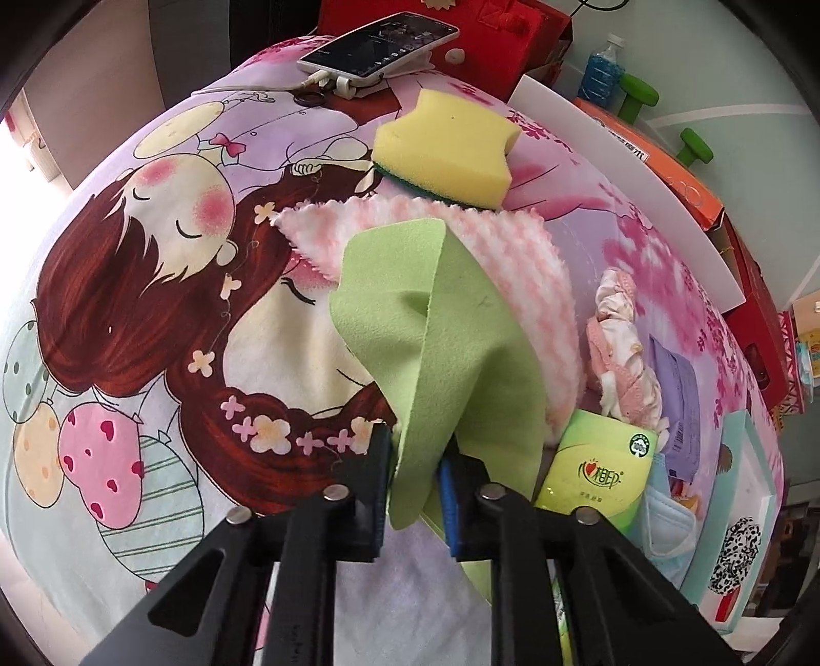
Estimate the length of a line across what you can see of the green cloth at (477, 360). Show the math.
Real size ≈ 5.5 cm
Endpoints: (380, 389), (530, 345)
Size in the image = sqrt((530 - 380)^2 + (389 - 345)^2) = 156 px
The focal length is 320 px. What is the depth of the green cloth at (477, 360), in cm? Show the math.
Depth = focal length * real size / size in the image = 320 * 5.5 / 156 = 11.3 cm
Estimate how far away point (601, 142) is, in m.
0.238
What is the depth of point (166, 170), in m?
0.116
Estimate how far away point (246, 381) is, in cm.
11.8
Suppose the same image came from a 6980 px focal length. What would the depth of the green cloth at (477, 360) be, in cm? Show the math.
Depth = focal length * real size / size in the image = 6980 * 5.5 / 156 = 246.1 cm
